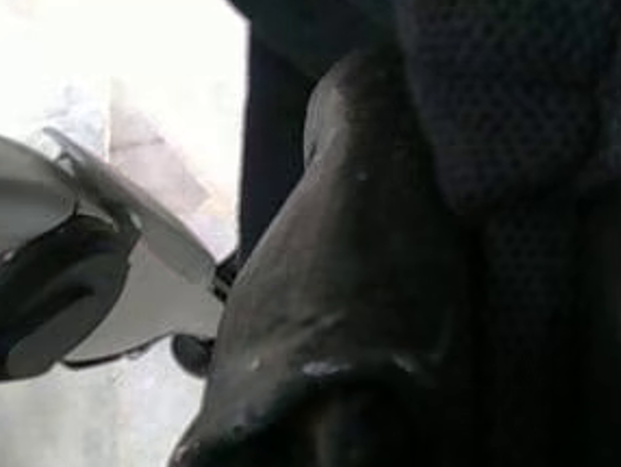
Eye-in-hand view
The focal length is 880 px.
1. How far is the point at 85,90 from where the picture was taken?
~831 mm.
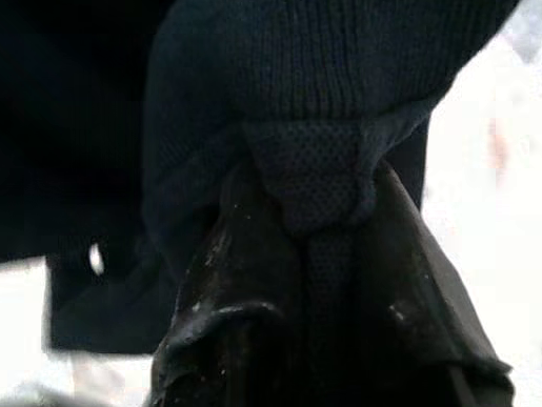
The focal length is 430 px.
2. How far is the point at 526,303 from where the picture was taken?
~628 mm.
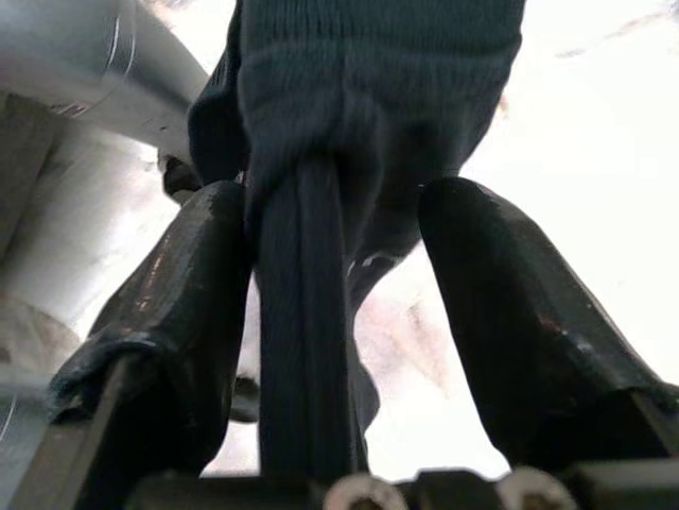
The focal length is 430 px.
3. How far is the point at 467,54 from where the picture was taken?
~89 mm.
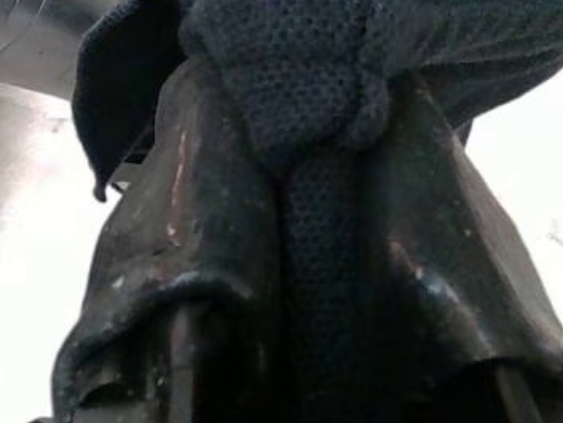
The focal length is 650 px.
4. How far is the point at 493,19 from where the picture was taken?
~83 mm.
